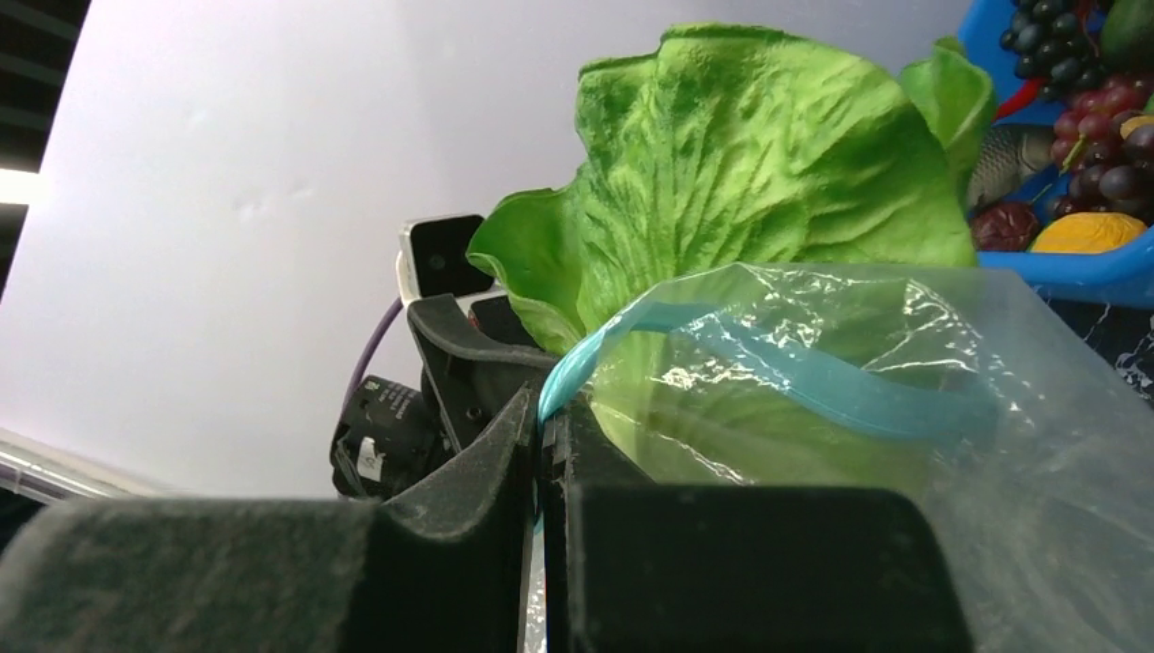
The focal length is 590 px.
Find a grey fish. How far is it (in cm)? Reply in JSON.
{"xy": [1015, 143], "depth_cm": 48.4}
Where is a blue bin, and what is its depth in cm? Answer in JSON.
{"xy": [1108, 278], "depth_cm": 28.1}
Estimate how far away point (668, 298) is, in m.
0.151
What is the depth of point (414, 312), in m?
0.264
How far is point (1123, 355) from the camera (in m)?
0.387
